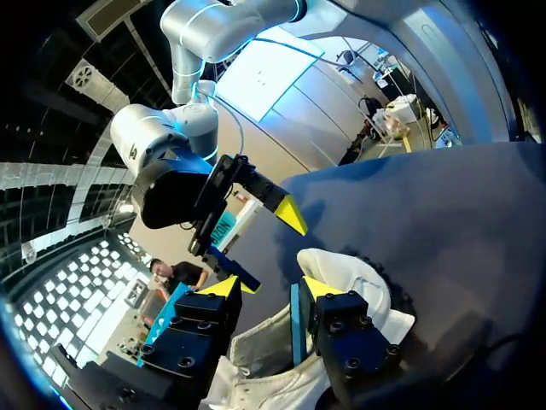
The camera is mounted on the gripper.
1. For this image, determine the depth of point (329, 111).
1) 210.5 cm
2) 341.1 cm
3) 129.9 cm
1) 210.5 cm
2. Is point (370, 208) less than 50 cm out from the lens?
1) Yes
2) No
1) Yes
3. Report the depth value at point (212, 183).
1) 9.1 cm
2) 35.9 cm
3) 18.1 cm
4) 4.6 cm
3) 18.1 cm
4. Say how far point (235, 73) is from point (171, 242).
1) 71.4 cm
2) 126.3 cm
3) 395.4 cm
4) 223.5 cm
4) 223.5 cm
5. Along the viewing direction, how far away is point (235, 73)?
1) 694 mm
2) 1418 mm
2) 1418 mm
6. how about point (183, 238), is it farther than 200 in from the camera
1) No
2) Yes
1) No
